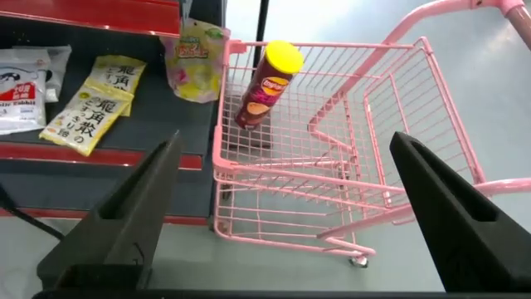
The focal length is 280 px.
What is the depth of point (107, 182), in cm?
101.5
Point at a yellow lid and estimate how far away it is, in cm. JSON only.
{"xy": [284, 57], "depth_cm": 46.5}
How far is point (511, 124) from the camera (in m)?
1.786
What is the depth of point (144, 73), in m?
0.772
